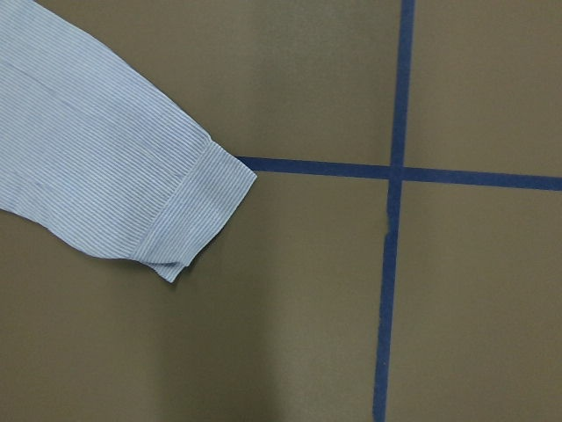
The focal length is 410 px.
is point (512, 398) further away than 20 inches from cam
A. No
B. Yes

A. No

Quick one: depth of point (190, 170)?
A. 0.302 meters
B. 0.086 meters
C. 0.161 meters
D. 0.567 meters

A. 0.302 meters

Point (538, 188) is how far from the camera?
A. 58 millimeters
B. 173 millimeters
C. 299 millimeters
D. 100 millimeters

C. 299 millimeters

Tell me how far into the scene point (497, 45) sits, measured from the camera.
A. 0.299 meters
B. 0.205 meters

A. 0.299 meters

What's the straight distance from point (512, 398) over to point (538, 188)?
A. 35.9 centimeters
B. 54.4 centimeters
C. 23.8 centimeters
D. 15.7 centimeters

D. 15.7 centimeters

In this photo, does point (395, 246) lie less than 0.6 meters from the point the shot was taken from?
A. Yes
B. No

A. Yes

